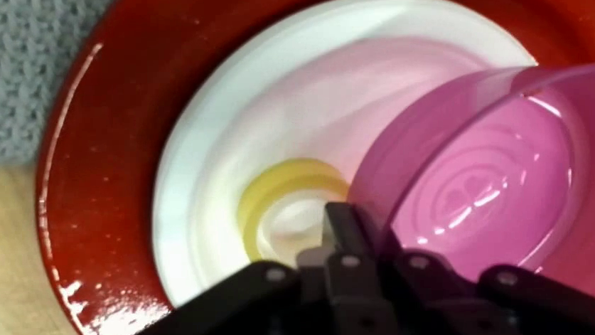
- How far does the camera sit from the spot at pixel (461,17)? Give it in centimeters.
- Maybe 17.5 cm.
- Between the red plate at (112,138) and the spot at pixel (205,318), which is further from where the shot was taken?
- The red plate at (112,138) is farther.
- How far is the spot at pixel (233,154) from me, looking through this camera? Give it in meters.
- The camera is 0.182 m from the spot at pixel (233,154).
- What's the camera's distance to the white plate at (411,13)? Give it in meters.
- The depth is 0.169 m.
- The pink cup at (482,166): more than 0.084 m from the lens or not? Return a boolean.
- true
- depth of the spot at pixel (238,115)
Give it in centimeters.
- Around 17.2 cm.
